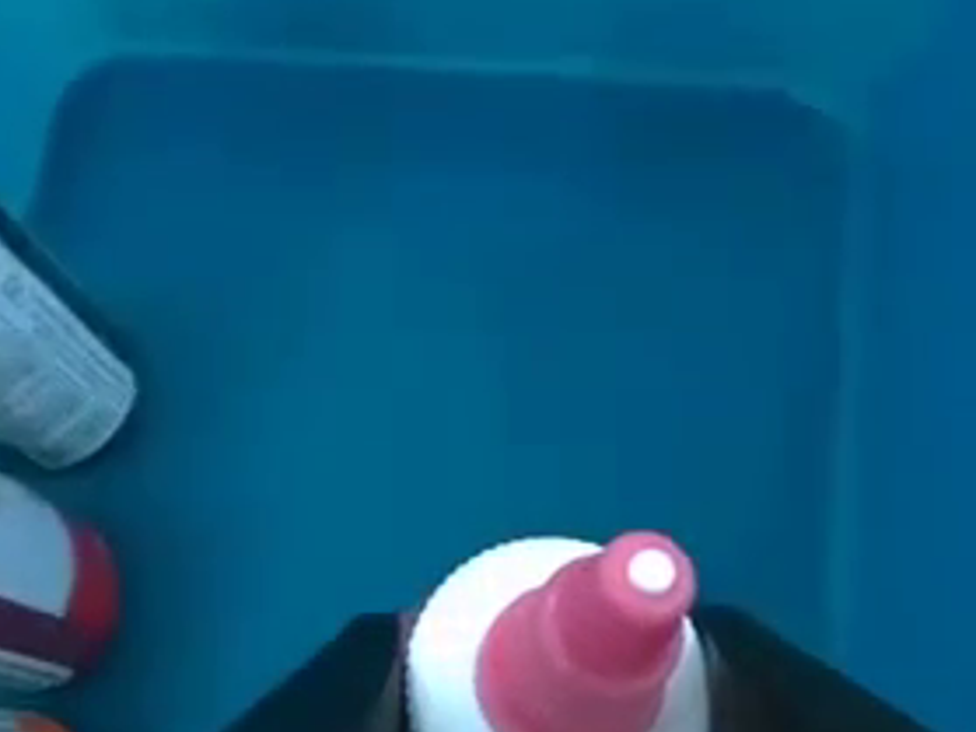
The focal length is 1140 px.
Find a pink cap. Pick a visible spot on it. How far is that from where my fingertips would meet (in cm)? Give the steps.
Where the fingertips would meet: pixel (560, 668), depth ≈ 11.0 cm
Pink cap: pixel (582, 646), depth ≈ 8.1 cm
Forward = object depth − fingertip depth = 8.1 − 11.0 = -2.9 cm
Right of the fingertips ≈ -0.1 cm
Down from the fingertips ≈ -0.6 cm
Total distance = √(forward² + right² + down²) = √((-2.9)² + (-0.1)² + (-0.6)²) = 3.0 cm
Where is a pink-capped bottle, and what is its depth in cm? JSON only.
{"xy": [561, 723], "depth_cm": 8.7}
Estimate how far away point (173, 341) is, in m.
0.23
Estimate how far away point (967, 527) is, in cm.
15.1
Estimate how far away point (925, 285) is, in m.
0.18
